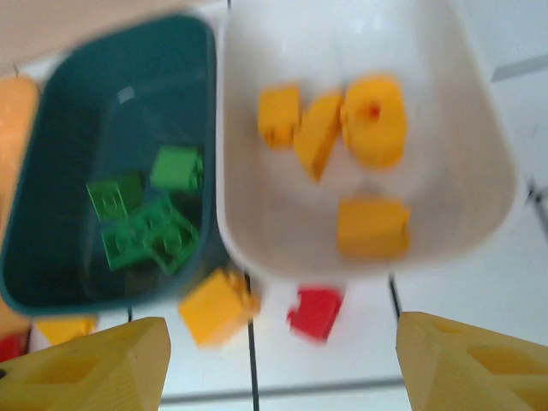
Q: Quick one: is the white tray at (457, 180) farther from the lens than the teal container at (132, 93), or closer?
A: closer
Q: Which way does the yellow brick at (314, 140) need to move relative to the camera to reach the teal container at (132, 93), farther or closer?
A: farther
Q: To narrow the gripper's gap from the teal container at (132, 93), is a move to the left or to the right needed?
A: left
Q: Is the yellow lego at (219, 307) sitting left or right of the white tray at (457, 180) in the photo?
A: left
